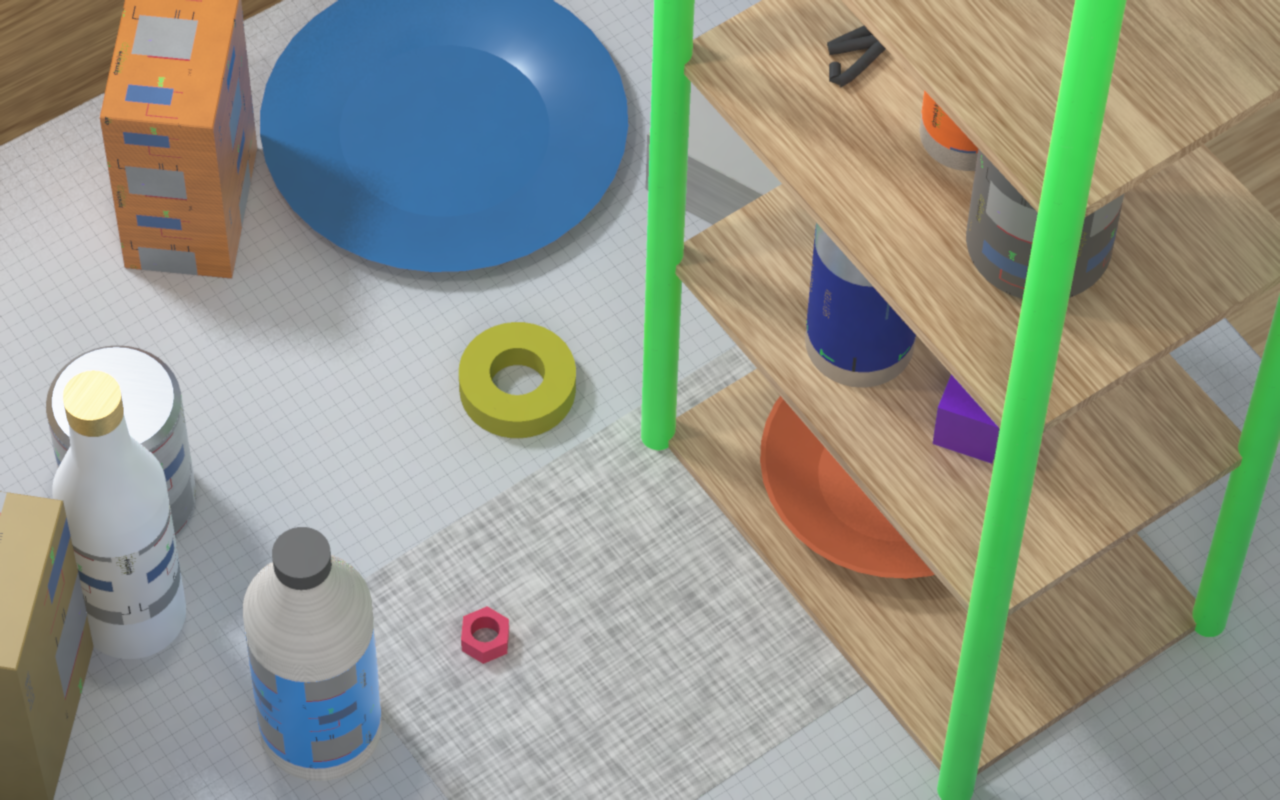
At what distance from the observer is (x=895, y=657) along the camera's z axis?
2.26m

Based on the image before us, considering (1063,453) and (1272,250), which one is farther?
(1063,453)

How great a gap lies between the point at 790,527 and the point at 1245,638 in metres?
0.26

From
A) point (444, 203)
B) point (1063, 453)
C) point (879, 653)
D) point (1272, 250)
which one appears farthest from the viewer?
point (444, 203)

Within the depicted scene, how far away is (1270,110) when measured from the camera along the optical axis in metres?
3.41

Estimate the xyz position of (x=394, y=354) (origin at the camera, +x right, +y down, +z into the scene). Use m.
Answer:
(-0.143, -0.027, 2.367)

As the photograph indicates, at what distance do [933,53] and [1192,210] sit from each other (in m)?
0.23

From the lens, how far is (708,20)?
2499mm

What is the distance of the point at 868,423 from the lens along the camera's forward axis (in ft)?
6.97

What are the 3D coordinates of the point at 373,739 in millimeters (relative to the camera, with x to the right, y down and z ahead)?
(-146, 186, 2220)

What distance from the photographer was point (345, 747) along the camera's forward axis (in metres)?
2.20

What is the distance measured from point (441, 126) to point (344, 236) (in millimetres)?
104

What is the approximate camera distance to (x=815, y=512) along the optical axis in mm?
2295

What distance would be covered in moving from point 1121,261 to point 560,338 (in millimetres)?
479

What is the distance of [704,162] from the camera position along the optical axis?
2372 mm

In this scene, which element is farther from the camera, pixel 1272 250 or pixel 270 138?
pixel 270 138

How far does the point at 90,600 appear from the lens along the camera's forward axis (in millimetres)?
2211
